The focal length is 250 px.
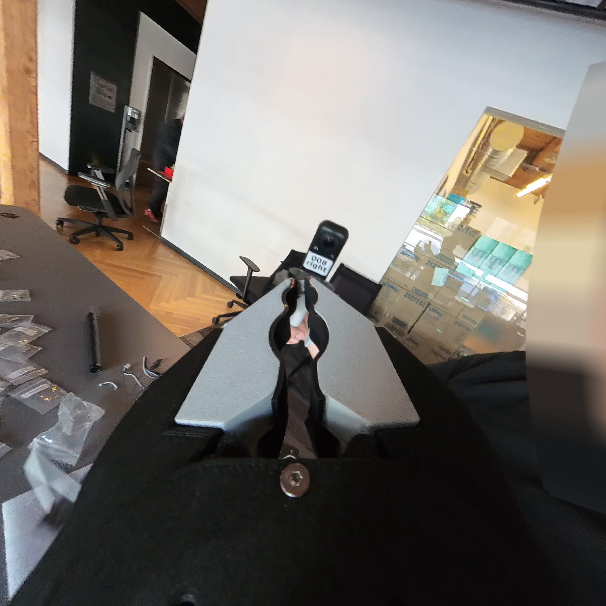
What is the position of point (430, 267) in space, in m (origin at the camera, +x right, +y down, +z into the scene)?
(1.105, -0.308, 2.207)

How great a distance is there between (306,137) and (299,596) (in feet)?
9.177

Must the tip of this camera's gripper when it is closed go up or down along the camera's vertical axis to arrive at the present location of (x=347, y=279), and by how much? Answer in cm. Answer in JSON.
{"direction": "up", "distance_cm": 20.7}

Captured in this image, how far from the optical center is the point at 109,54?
12.417 feet

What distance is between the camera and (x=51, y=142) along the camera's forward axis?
13.494 ft

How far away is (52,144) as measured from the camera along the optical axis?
13.501 feet

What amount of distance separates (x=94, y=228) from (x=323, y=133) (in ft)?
8.393

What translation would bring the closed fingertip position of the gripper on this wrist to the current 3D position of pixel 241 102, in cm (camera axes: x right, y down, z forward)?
(-61.0, -199.0, 238.7)

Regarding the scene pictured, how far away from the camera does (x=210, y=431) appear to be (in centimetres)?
6.3

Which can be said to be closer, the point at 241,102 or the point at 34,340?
the point at 34,340

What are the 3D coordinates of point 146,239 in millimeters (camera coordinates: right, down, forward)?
(-2046, -830, 3333)

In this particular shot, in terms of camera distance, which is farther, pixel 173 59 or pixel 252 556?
pixel 173 59

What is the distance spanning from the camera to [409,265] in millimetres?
2269

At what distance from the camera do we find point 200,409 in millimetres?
68

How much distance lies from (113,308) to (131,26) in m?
5.697

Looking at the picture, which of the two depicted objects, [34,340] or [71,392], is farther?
[34,340]

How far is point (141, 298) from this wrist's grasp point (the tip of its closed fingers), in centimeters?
255.0

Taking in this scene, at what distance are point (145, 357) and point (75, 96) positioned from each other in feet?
17.913

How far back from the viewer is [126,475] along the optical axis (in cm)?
5.5

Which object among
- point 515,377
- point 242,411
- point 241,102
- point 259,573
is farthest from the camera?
point 241,102

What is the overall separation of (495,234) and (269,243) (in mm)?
2035

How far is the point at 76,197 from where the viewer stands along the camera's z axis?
8.108 feet

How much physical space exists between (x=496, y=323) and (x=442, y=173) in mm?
1288

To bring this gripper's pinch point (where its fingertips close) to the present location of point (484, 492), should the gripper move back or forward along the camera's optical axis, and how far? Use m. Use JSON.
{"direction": "back", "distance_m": 0.101}

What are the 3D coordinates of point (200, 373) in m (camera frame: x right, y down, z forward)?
(-0.031, 0.022, 0.078)

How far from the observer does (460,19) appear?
1748mm

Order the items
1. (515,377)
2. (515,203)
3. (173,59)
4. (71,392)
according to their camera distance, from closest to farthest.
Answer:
1. (71,392)
2. (515,377)
3. (515,203)
4. (173,59)
